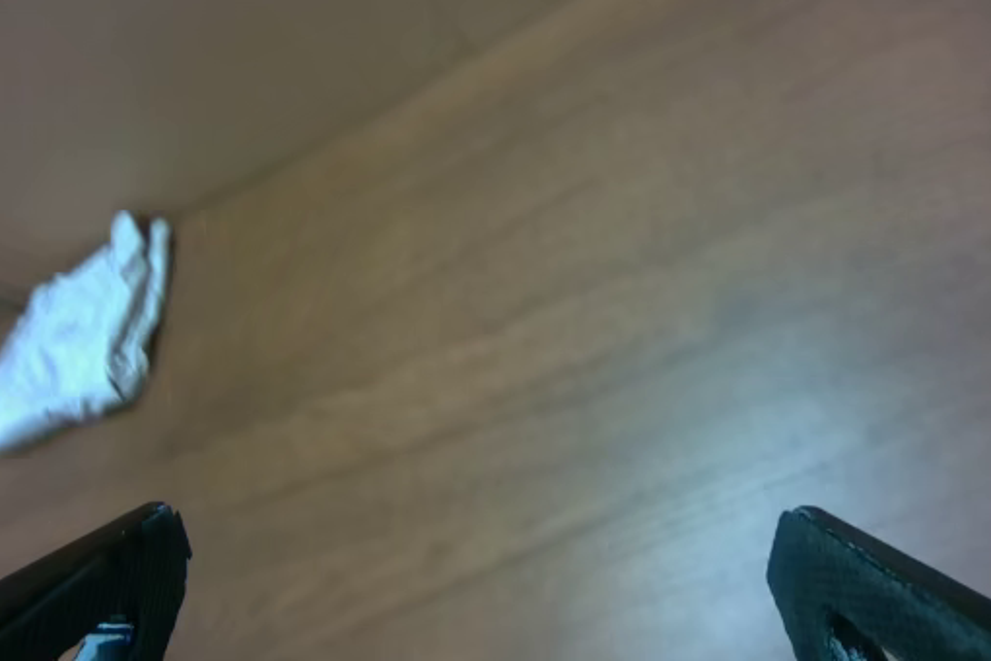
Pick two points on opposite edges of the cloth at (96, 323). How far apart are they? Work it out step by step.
True size ~ 32.9 cm
Edges: (27, 441), (158, 221)
Apparent size = sqrt((158 - 27)**2 + (441 - 221)**2) = 256 px
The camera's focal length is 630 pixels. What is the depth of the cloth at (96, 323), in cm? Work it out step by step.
Depth = focal length * true size / apparent size = 630 * 32.9 / 256 = 81.0 cm
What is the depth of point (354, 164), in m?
0.75
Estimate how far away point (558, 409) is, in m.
0.48
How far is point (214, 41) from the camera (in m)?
0.68
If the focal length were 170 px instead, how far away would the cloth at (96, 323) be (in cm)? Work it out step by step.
Depth = focal length * true size / apparent size = 170 * 32.9 / 256 = 21.8 cm
